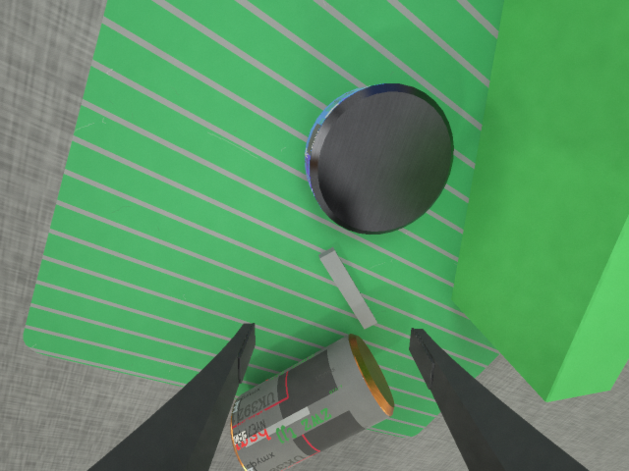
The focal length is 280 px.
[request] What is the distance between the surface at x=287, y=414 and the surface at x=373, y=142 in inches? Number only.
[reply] 7.8
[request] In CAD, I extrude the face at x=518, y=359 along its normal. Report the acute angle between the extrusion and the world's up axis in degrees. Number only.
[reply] 90
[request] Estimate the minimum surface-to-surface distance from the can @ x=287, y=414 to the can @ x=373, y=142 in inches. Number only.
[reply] 3.7
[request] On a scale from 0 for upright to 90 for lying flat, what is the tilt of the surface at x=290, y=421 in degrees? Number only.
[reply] 44
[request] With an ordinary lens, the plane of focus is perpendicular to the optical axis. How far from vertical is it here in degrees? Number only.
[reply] 64
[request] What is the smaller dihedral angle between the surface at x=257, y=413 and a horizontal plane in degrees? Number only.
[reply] 73
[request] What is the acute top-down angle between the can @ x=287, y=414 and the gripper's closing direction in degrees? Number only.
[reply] 33
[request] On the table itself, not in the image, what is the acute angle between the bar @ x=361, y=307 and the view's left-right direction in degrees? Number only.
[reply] 62
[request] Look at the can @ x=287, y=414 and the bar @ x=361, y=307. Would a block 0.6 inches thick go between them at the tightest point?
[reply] No
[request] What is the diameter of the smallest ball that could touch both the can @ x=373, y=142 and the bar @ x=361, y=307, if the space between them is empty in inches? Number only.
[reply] 1.0
